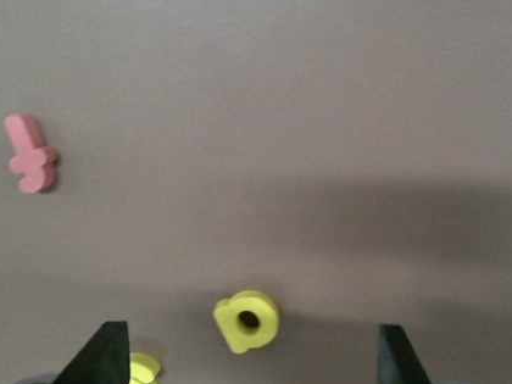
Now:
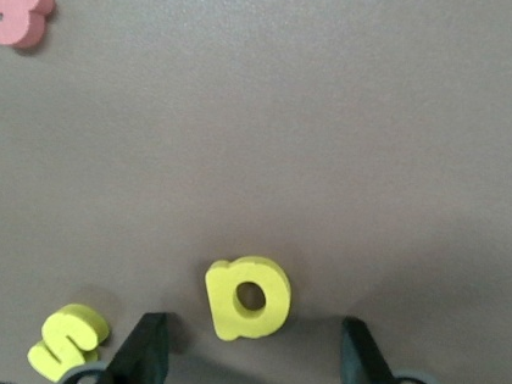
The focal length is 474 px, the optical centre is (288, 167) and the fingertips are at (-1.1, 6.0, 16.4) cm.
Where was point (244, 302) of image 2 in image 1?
[247, 324]
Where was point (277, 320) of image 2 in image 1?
[271, 331]
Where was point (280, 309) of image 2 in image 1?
[272, 323]
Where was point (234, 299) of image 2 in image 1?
[239, 324]
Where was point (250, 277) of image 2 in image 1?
[245, 307]
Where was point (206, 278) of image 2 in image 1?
[214, 314]
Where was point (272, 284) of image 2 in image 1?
[262, 309]
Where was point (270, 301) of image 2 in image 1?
[263, 320]
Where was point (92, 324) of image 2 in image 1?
[145, 364]
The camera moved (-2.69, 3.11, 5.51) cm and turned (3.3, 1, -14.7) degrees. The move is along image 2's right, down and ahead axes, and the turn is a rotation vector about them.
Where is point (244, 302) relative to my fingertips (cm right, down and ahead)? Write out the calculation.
Same point in image 1: (247, 324)
Lens distortion: small
With the camera's turn undone = (247, 324) rotated by (-3.3, -1, 14.7) degrees = (195, 338)
Shift in x = 195 - 244 = -49 px
Pixels from centre = 195 - 288 = -93 px
Depth = (focal length * move right - pixels from centre * move ahead) / shift = (474 * (-2.69) - (-93) * 5.51) / (-49) = (-1275.06 - (-512.43)) / (-49) = -762.63 / (-49) = 15.6 cm
Right of the camera = (x - centre x) * depth / focal length = (244 - 288) * 15.6 / 474 = -1.4 cm
Down from the camera = (y - centre y) * depth / focal length = (302 - 167) * 15.6 / 474 = 4.4 cm
From the fingertips = (right, down, depth) - fingertips = (-1.4, 4.4, 15.6) - (-1.1, 6.0, 16.4) = (-0.3, -1.6, -0.8) cm
Between the fingers? maybe
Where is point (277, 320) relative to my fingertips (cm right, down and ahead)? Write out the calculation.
Same point in image 1: (271, 331)
Lens distortion: small
With the camera's turn undone = (271, 331) rotated by (-3.3, -1, 14.7) degrees = (217, 351)
Shift in x = 217 - 277 = -60 px
Pixels from centre = 217 - 288 = -71 px
Depth = (focal length * move right - pixels from centre * move ahead) / shift = (474 * (-2.69) - (-71) * 5.51) / (-60) = (-1275.06 - (-391.21)) / (-60) = -883.85 / (-60) = 14.7 cm
Right of the camera = (x - centre x) * depth / focal length = (277 - 288) * 14.7 / 474 = -0.3 cm
Down from the camera = (y - centre y) * depth / focal length = (320 - 167) * 14.7 / 474 = 4.7 cm
From the fingertips = (right, down, depth) - fingertips = (-0.3, 4.7, 14.7) - (-1.1, 6.0, 16.4) = (0.8, -1.3, -1.7) cm
Between the fingers? maybe
